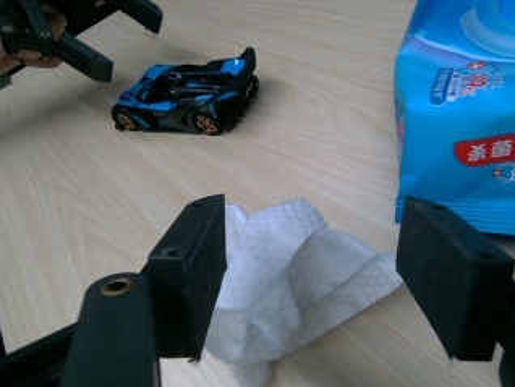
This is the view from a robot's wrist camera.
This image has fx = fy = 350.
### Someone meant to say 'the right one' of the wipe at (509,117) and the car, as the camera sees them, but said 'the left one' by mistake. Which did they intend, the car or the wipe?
the wipe

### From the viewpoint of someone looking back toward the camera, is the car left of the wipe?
no

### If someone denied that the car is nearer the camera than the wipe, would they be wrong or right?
right

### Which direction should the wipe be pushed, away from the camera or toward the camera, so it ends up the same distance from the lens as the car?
away from the camera

